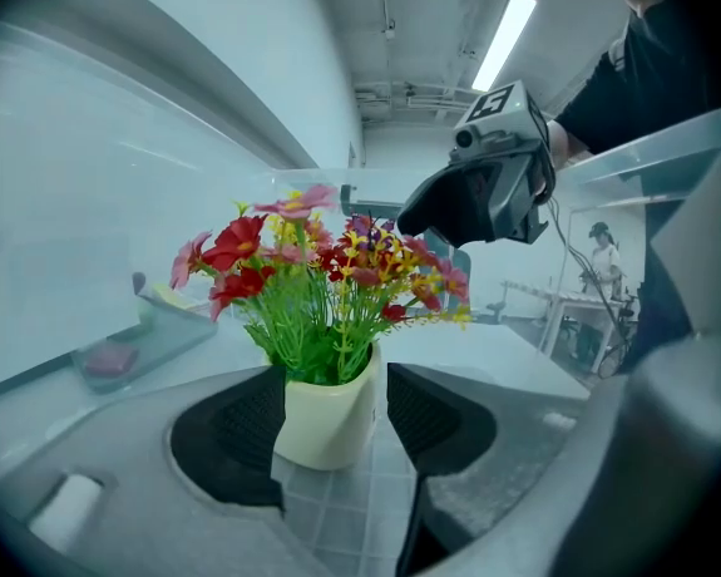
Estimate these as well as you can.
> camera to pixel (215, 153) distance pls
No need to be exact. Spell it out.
forty-eight centimetres
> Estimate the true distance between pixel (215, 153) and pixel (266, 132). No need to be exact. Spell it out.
thirty-five centimetres
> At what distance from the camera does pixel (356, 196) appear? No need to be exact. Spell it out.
twenty-eight centimetres
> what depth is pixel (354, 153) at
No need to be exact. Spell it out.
two hundred fourteen centimetres
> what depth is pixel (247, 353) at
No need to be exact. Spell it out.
twenty-seven centimetres
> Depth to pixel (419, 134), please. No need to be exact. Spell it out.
two hundred forty-five centimetres
